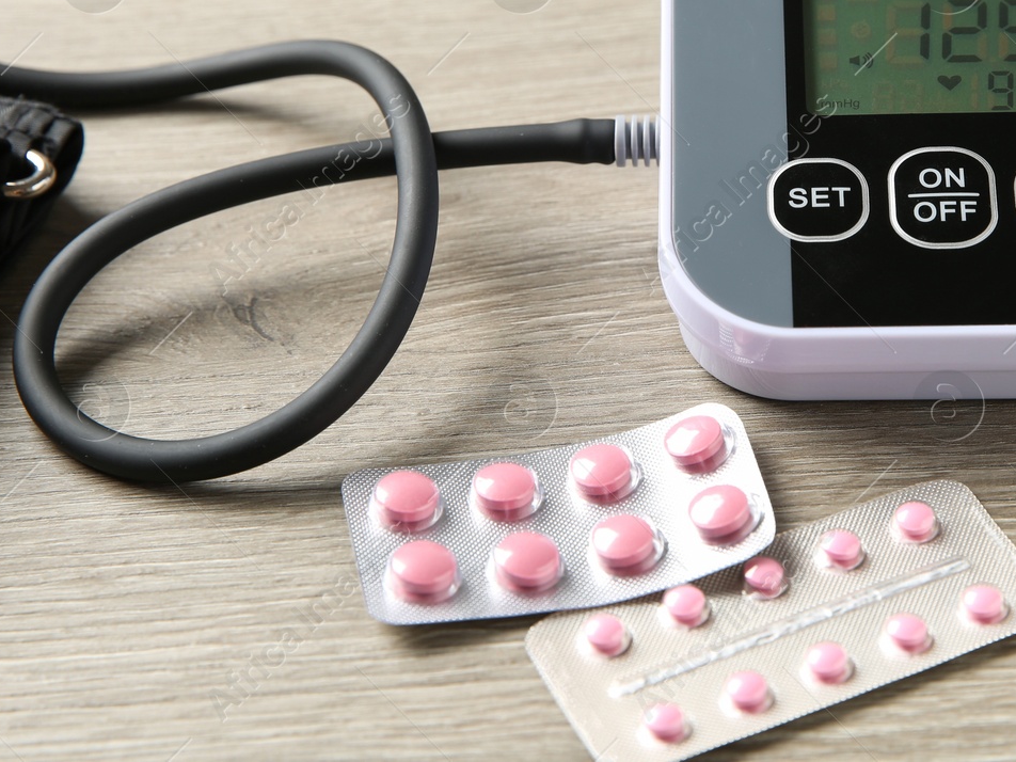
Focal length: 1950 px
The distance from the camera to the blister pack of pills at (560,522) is 0.350 m.
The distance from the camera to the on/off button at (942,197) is 0.369 m.
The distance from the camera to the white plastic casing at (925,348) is 0.357 m.
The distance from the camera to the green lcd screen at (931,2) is 0.386 m.
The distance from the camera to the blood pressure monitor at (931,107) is 0.378 m.
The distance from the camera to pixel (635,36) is 0.440 m.
